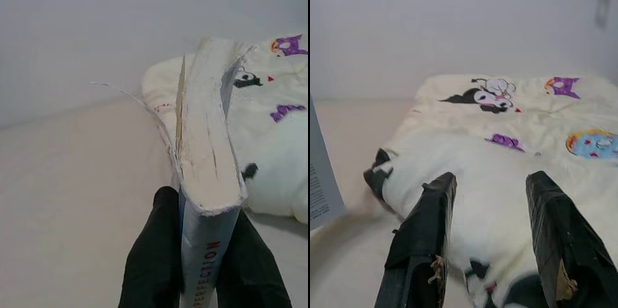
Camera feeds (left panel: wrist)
| depth separation the book at [206, 155] to the point at [3, 250] | 14.4 in. |
| the point at [211, 121] to the book at [206, 155] dist | 0.5 in. |
| point-to-point distance the point at [3, 250]–the point at [298, 204] | 17.2 in. |
